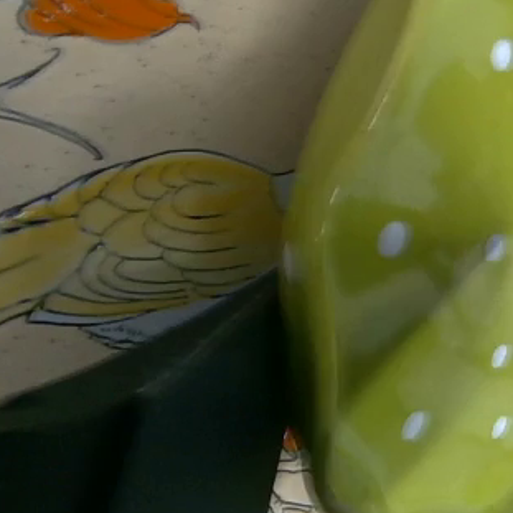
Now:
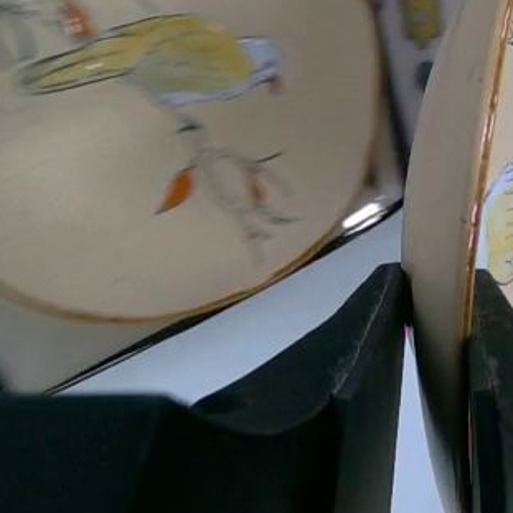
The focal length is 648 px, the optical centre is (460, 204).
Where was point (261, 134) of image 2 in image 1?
hidden
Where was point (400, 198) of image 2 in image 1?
hidden
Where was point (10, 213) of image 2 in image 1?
out of view
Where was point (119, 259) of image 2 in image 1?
out of view
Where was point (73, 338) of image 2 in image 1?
out of view
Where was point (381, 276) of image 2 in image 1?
on the gripper
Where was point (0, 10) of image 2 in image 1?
out of view
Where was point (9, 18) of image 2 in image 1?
out of view
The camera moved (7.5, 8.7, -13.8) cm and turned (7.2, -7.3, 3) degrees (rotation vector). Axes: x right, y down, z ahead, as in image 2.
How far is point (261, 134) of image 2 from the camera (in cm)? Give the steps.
Same point in image 1: hidden, so can't triangulate
Estimated depth ≈ 29.4 cm
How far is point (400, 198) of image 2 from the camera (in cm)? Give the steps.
Same point in image 1: hidden, so can't triangulate
Estimated depth ≈ 35.8 cm
